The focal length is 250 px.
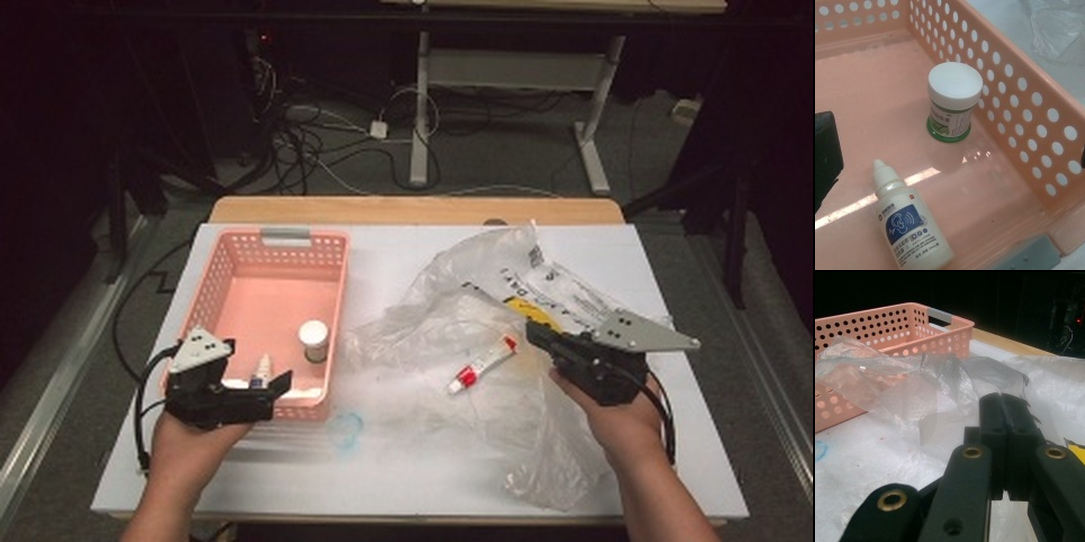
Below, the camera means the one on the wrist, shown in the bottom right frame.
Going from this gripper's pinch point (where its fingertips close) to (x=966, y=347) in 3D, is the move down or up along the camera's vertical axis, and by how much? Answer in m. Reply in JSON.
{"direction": "up", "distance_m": 0.106}

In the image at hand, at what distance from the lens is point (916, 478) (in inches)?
10.10

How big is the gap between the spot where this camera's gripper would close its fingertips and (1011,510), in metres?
0.138

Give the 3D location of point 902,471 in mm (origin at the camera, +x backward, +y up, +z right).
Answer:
(-265, -68, -49)

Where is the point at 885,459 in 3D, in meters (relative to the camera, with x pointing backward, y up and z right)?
(-0.283, -0.058, -0.071)

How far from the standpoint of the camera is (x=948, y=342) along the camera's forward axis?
1.258ft

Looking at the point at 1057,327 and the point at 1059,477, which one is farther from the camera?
the point at 1057,327

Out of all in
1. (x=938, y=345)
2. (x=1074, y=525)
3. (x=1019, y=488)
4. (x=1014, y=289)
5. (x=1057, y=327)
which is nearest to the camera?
(x=1074, y=525)

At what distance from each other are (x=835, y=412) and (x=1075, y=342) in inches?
77.25

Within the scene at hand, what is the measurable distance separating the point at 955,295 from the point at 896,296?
1.059 ft

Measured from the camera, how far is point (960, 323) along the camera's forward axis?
413 millimetres

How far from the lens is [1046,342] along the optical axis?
175.9cm

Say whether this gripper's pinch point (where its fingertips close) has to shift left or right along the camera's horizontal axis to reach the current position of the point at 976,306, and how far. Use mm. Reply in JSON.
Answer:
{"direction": "right", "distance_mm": 134}

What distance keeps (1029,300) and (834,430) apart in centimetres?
157.4

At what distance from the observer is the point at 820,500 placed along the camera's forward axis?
0.246m

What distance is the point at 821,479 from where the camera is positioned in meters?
0.268

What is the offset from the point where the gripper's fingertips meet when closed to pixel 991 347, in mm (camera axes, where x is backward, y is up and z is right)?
(-422, 137, 71)

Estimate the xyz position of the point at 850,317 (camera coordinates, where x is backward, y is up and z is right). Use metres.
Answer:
(-0.486, 0.169, -0.185)

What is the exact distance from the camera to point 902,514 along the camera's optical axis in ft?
0.178

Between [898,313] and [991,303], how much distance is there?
108.0cm

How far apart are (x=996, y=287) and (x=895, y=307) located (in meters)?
1.096

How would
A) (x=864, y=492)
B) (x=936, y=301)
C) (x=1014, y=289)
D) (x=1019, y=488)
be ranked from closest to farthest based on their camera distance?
1. (x=1019, y=488)
2. (x=864, y=492)
3. (x=936, y=301)
4. (x=1014, y=289)

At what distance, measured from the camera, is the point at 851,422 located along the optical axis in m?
0.343

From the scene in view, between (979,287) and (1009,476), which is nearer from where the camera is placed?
(1009,476)

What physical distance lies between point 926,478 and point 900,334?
38.6 centimetres

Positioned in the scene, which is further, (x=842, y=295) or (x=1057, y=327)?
(x=1057, y=327)

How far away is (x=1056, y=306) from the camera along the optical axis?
66.69 inches
